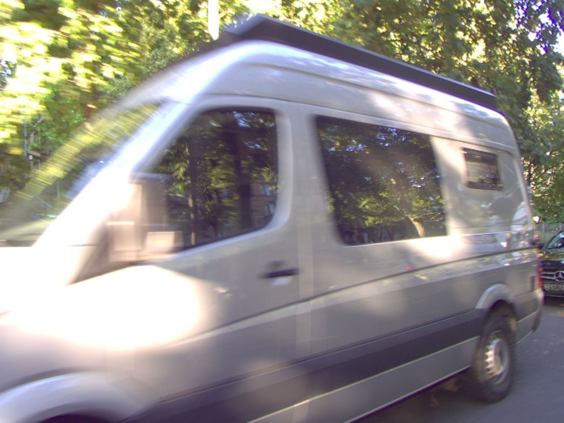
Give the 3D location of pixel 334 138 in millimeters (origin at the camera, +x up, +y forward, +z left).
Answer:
(444, 2934, -324)

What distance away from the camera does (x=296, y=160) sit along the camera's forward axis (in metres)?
2.61

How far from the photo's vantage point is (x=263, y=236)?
2.37 meters

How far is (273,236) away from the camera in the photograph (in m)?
2.40

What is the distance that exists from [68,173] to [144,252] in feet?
2.86

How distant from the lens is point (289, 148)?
2593mm

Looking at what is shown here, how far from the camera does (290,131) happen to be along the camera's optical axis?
256cm

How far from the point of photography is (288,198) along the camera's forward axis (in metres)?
2.57

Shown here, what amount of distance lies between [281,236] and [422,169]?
1.52 m

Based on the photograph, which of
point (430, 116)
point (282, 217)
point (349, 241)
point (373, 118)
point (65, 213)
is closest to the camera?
point (65, 213)

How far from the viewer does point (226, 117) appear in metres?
3.04

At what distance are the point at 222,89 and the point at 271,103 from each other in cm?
31

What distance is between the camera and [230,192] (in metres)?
2.24

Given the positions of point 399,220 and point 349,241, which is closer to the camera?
point 349,241

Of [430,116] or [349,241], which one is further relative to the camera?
[430,116]

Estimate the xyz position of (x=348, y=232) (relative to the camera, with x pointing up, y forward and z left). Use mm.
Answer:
(-118, 2781, -389)

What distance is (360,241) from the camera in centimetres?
290

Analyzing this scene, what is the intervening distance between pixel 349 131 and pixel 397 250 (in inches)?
32.4

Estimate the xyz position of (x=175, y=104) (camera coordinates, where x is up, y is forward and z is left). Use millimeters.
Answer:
(482, 2133, 502)

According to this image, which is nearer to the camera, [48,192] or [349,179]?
[349,179]

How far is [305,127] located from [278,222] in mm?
628

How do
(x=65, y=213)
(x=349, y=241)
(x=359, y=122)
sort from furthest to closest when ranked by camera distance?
1. (x=359, y=122)
2. (x=349, y=241)
3. (x=65, y=213)

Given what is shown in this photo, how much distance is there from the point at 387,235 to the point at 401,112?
37.0 inches
